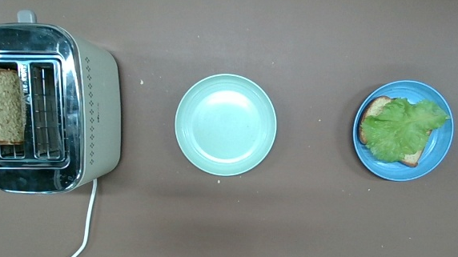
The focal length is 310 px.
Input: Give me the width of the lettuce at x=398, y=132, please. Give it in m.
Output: 0.150 metres.
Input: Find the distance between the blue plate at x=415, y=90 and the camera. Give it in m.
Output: 0.609 metres.
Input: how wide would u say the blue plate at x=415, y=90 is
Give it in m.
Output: 0.191 metres.
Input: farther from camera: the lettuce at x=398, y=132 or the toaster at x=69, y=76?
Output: The lettuce.
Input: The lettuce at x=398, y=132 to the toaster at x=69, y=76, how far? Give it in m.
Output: 0.581 metres.
